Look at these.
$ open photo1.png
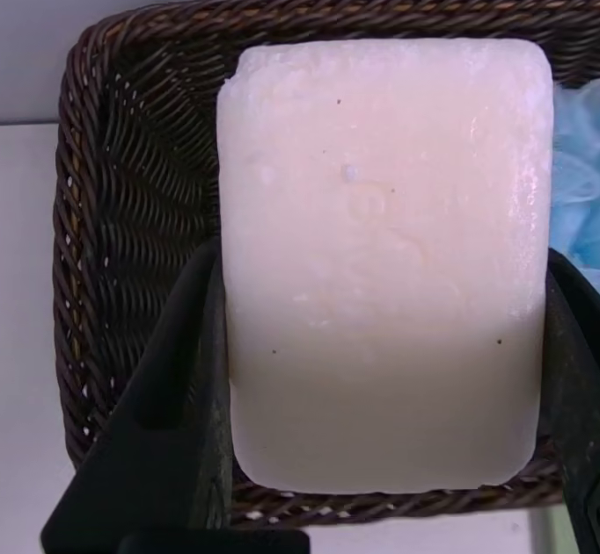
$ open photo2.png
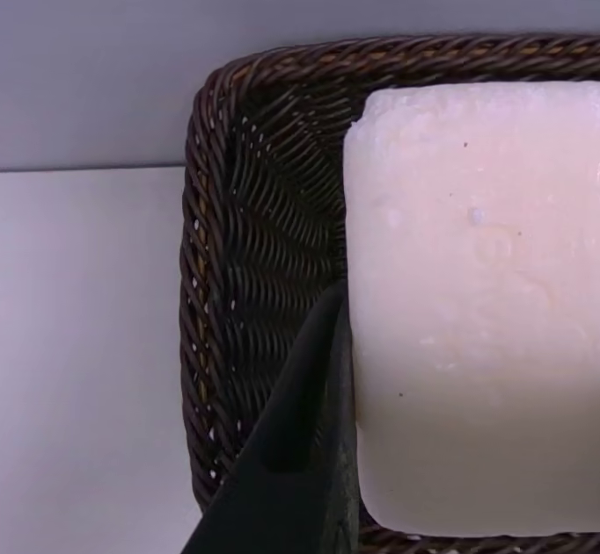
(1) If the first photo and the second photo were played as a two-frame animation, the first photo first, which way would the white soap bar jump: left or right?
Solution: right
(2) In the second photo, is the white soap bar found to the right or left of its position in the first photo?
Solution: right
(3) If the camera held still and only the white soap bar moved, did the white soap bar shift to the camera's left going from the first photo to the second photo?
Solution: no
